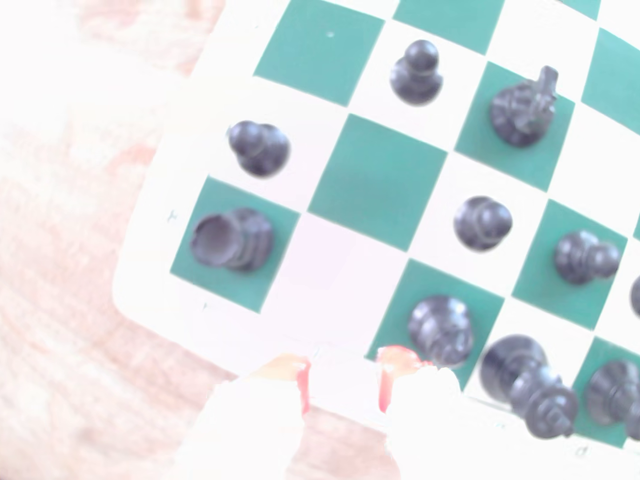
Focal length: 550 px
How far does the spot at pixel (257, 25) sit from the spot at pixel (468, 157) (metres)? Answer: 0.086
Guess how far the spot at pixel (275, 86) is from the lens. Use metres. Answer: 0.179
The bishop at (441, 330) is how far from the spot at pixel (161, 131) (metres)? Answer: 0.116
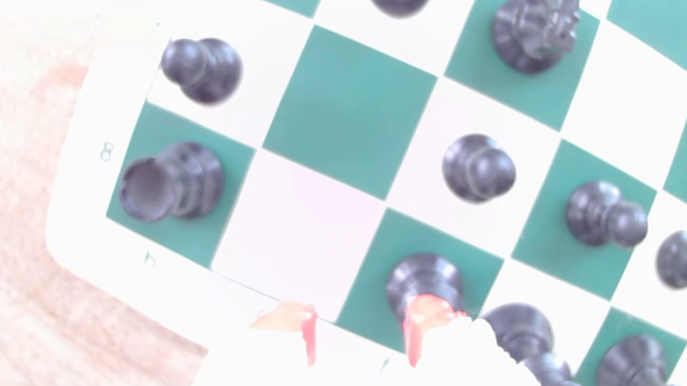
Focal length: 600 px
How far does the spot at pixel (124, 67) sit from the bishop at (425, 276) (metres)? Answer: 0.103
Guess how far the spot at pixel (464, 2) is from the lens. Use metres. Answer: 0.153
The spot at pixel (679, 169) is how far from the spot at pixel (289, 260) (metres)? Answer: 0.120
